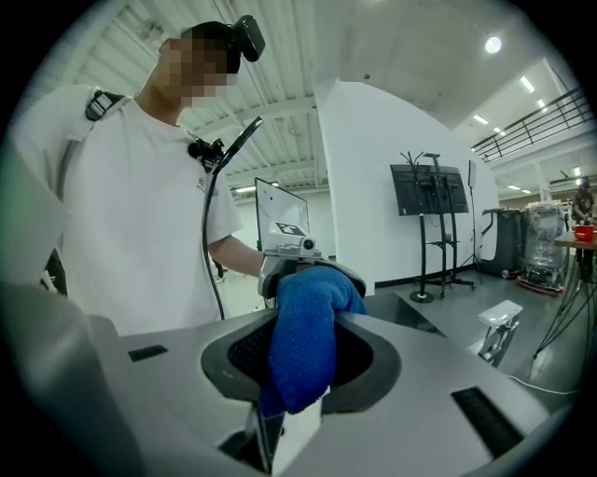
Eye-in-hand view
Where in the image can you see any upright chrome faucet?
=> I don't see the upright chrome faucet anywhere in the frame.
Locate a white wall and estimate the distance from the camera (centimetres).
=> (x=359, y=185), 92 cm
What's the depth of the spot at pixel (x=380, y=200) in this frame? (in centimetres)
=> Estimated at 168 cm.
